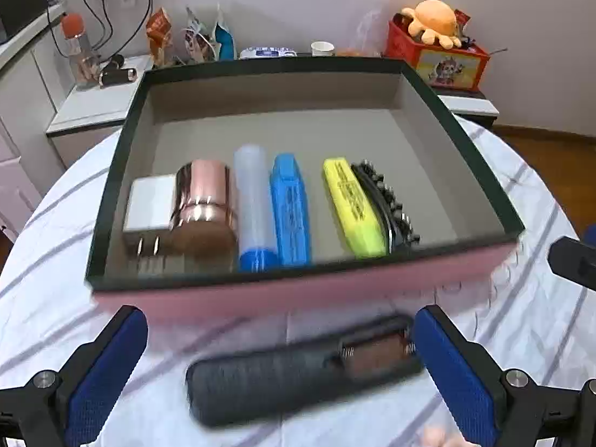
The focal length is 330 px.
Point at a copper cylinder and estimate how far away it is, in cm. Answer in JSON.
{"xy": [202, 217], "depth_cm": 20.0}
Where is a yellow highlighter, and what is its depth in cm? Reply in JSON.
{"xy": [359, 222], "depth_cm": 23.4}
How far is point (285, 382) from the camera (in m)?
0.173
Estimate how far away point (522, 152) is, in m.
1.441
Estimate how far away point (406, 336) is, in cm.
19.0
